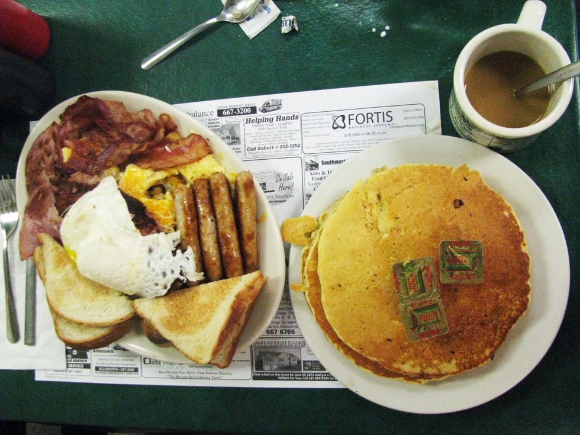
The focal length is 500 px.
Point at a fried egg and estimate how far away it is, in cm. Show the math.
Pixel: (122, 246)
Edges: (68, 210), (201, 279)
Size in the image = sqrt((201 - 68)^2 + (279 - 210)^2) = 150 px
Real size: about 12.8 cm
Distance = focal length * real size / size in the image = 500 * 12.8 / 150 = 42.7 cm
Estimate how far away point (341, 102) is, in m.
0.492
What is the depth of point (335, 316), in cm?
41.4
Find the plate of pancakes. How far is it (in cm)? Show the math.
Pixel: (412, 228)
Edges: (308, 202), (547, 346)
Size in the image = sqrt((547 - 308)^2 + (346 - 202)^2) = 279 px
Real size: about 23.5 cm
Distance = focal length * real size / size in the image = 500 * 23.5 / 279 = 42.1 cm
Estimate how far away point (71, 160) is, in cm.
46.5
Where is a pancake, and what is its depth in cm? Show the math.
Pixel: (409, 235)
Edges: (306, 266), (528, 271)
Size in the image = sqrt((528 - 306)^2 + (271 - 266)^2) = 222 px
Real size: about 18.5 cm
Distance = focal length * real size / size in the image = 500 * 18.5 / 222 = 41.7 cm
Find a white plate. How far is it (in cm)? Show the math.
Pixel: (522, 332)
Edges: (444, 410), (463, 140)
Size in the image = sqrt((463 - 444)^2 + (410 - 140)^2) = 271 px
Real size: about 23.5 cm
Distance = focal length * real size / size in the image = 500 * 23.5 / 271 = 43.4 cm
